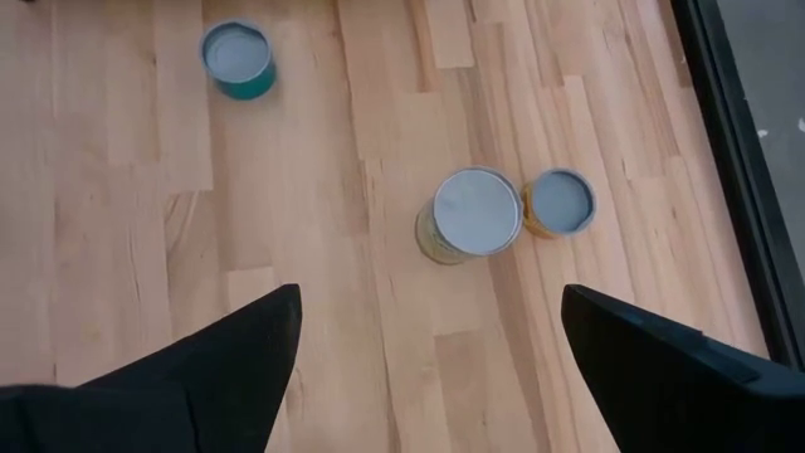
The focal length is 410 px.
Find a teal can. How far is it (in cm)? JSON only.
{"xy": [237, 57], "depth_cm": 37.9}
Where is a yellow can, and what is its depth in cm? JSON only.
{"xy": [477, 214], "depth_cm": 30.9}
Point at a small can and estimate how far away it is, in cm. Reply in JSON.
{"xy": [560, 203], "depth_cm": 39.1}
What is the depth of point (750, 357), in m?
0.07
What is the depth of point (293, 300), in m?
0.10
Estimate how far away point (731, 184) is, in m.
0.43
